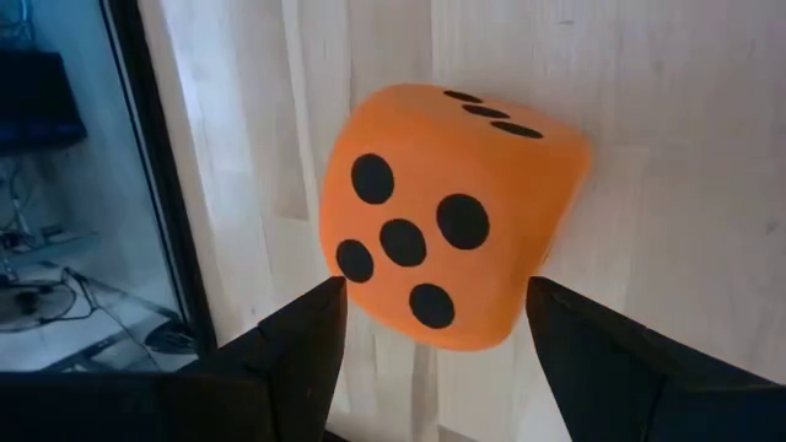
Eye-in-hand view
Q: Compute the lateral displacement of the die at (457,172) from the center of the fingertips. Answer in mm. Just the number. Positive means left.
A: -7
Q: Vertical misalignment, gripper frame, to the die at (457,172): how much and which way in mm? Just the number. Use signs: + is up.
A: 31
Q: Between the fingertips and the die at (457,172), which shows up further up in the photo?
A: the die at (457,172)
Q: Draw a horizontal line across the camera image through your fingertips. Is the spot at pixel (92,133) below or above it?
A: above
